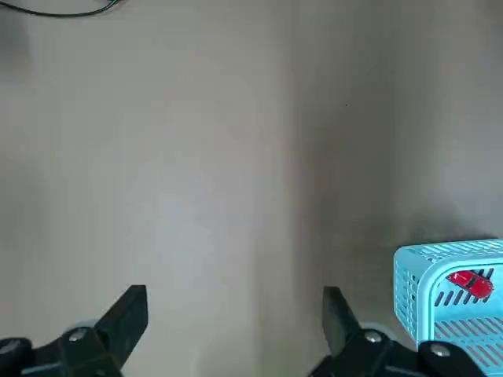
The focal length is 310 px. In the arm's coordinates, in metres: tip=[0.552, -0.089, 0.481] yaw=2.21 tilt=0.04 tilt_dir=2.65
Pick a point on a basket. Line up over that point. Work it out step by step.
Basket: pixel (427, 287)
Spot straight below the gripper: (245, 191)
Error right in the image ≈ 0.289 m
Error up in the image ≈ -0.136 m
Image right, in the arm's axes = (cos(yaw), sin(yaw)) = (cos(2.21), sin(2.21)) = (-0.597, 0.803)
Image up, in the arm's axes = (-sin(yaw), cos(yaw)) = (-0.803, -0.597)
Move = error right × image right + error up × image up = 0.289 × (-0.597, 0.803) + (-0.136) × (-0.803, -0.597) = (-0.063, 0.313) m
New position = tip + move = (0.552, -0.089) + (-0.063, 0.313) = (0.489, 0.224) m
Length of the move = √((-0.063)² + 0.313²) = 0.319 m
Lined up to begin with (within 0.02 m)? 0.319 ≥ 0.02, so no
